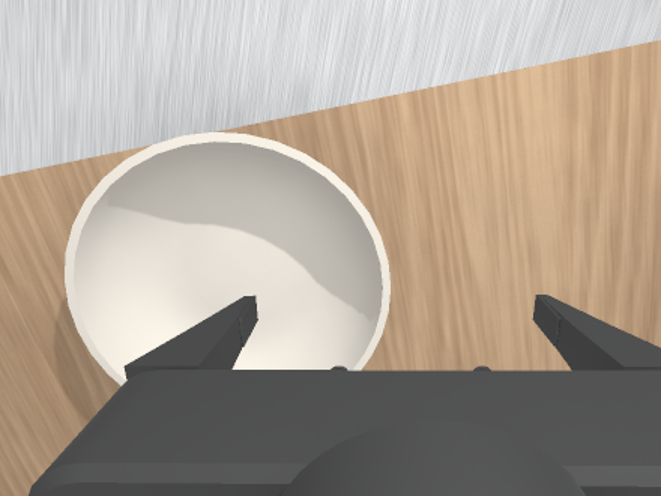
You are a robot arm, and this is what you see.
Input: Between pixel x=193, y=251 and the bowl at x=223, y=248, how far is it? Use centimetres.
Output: Somewhere around 1.2 centimetres.
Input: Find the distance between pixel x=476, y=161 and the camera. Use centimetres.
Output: Looks like 17.1 centimetres.
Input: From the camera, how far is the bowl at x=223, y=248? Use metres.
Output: 0.176 metres from the camera.
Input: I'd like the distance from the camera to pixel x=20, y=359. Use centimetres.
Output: About 19.3 centimetres.
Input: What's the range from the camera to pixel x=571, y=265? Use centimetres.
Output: The camera is 18.6 centimetres from pixel x=571, y=265.
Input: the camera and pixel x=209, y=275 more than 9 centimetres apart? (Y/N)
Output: Y
